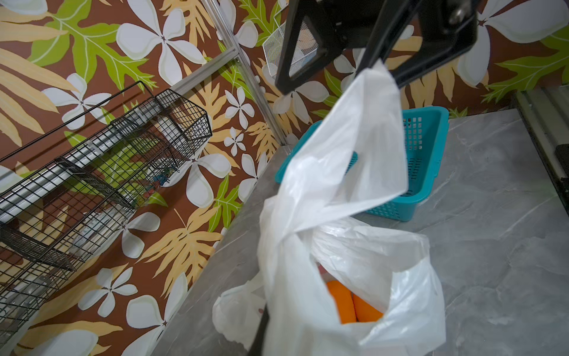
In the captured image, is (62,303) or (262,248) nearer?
(262,248)

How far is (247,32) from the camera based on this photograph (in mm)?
680

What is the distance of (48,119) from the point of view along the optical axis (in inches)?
14.70

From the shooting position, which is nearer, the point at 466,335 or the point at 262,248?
the point at 262,248

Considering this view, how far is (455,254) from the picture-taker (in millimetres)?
331

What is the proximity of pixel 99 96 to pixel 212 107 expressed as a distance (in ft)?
0.942

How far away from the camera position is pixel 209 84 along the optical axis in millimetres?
656

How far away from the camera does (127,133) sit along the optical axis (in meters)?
0.450

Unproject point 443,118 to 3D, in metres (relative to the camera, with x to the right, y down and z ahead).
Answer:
(0.324, -0.109, 0.403)

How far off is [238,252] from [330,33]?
52.8 cm

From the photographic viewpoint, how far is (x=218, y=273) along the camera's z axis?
1.775 feet

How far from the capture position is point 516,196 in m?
0.347

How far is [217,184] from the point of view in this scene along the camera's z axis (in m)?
0.667

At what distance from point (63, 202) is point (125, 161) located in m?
0.125

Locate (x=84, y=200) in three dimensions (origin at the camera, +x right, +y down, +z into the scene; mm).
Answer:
(-408, 46, 409)

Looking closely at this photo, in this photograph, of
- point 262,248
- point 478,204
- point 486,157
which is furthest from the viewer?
point 486,157

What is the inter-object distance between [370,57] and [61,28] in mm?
601

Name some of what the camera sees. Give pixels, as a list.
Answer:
- oranges [341,303]
